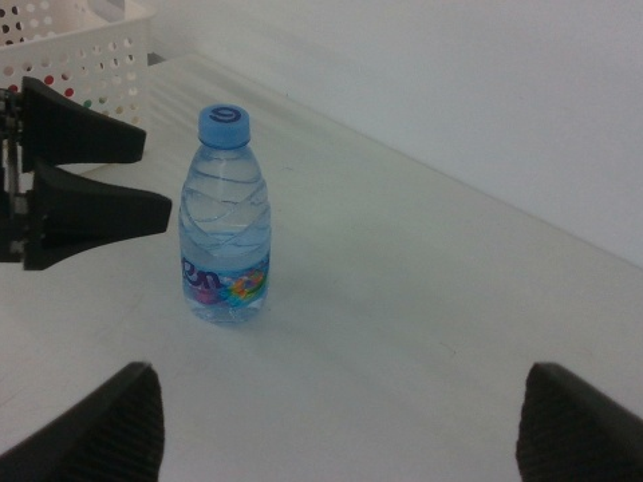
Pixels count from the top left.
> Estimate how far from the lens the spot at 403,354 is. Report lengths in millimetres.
That's 454 millimetres.
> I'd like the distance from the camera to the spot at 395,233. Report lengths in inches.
I'd say 22.5 inches.
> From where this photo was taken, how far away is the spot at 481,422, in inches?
16.2 inches.
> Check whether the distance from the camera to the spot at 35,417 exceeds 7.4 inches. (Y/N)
Y
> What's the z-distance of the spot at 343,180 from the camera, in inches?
25.2 inches from the camera.
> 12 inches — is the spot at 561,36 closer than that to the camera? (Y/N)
N
